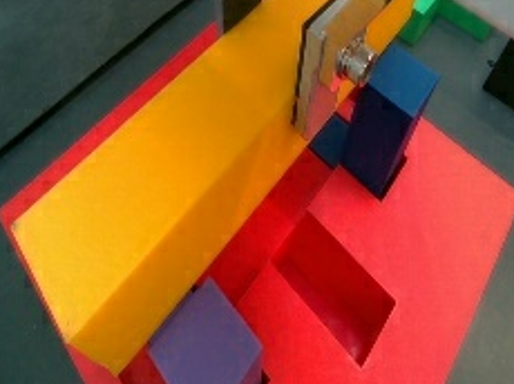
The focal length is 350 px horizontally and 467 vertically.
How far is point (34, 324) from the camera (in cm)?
23.2
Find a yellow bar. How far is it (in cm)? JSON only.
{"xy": [112, 246], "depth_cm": 9.9}
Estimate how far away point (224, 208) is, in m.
0.12
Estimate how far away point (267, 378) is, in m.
0.17
